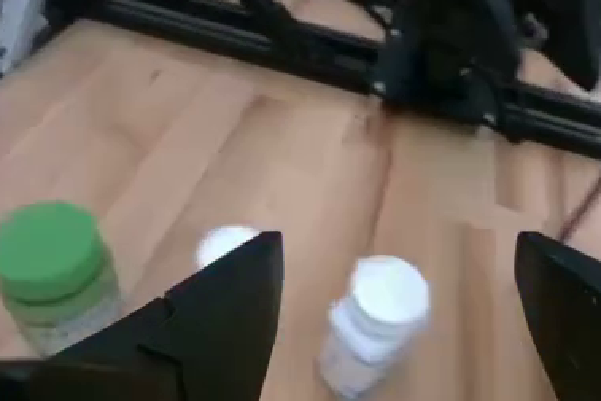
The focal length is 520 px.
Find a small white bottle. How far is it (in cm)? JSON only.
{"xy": [380, 315], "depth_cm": 24.4}
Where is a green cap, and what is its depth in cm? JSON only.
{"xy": [48, 256], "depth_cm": 22.1}
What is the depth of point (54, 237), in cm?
22.8
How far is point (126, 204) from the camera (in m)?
0.36
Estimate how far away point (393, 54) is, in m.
0.51
